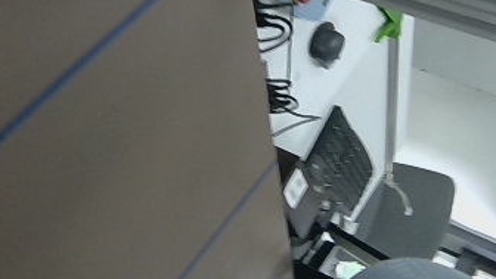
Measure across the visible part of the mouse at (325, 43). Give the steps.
Actual size ≈ 6.3 cm
Edge pixels: (312, 57), (339, 31)
Apparent size = √((339 - 312)² + (57 - 31)²) = 37 px
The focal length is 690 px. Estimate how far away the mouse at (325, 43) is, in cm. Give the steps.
Depth = focal length × actual size / apparent size = 690 × 6.3 / 37 = 117.5 cm
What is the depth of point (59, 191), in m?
0.59
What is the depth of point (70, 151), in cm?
58.5
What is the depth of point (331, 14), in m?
1.20
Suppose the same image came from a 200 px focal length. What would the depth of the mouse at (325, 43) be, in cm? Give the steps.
Depth = focal length × actual size / apparent size = 200 × 6.3 / 37 = 34.1 cm
